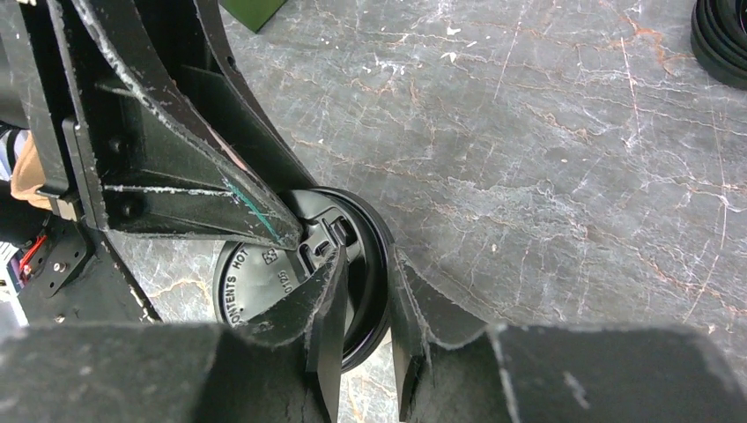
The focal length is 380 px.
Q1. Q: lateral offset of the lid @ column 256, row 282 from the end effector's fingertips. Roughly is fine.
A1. 5 cm left.

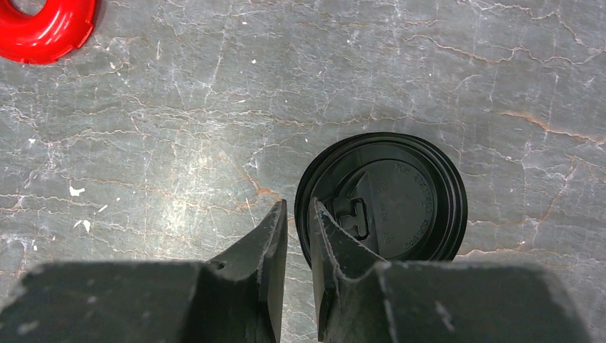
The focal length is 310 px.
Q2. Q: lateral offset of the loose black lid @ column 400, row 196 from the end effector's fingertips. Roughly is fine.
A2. 6 cm right.

